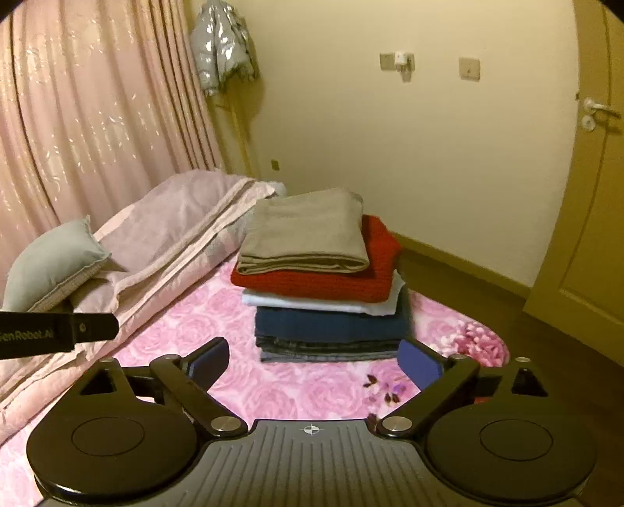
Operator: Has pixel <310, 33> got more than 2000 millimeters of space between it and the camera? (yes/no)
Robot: No.
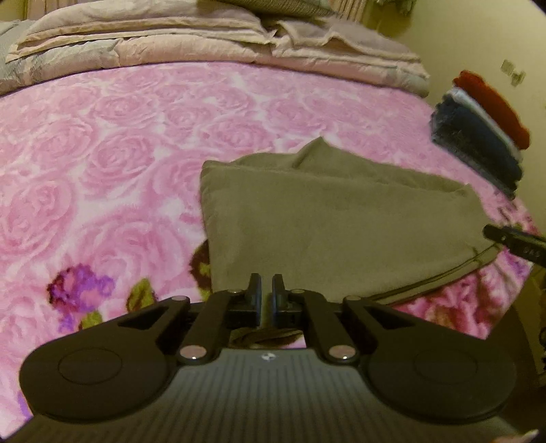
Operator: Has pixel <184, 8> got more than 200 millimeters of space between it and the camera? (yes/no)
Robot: Yes.
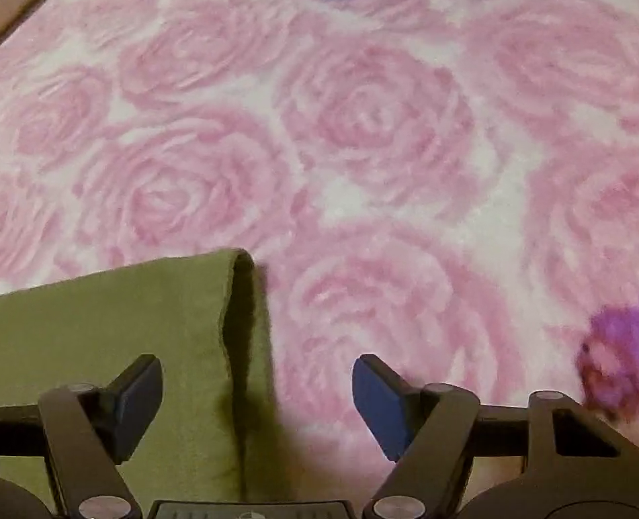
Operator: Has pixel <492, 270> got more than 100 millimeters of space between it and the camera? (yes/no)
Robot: Yes.
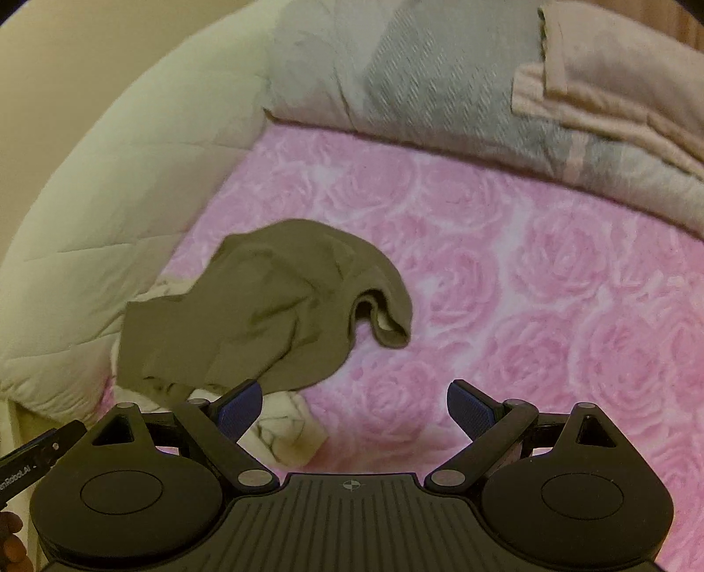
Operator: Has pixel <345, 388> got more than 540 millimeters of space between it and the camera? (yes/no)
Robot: No.
